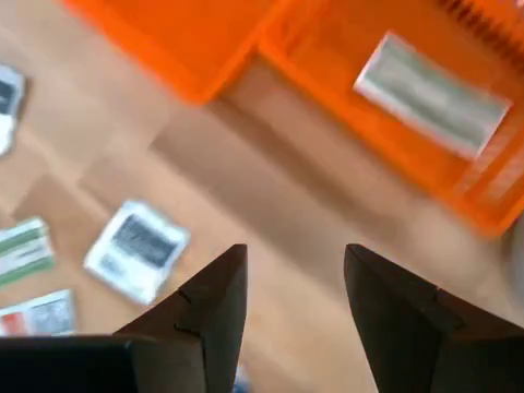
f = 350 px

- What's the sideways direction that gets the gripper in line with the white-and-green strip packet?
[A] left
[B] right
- B
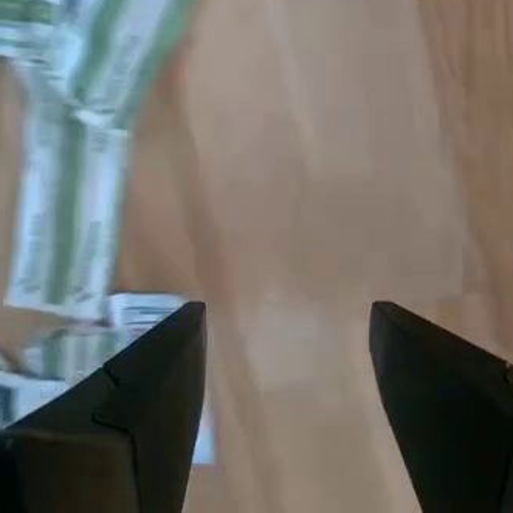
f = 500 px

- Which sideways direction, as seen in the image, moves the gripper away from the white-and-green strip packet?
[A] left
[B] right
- B
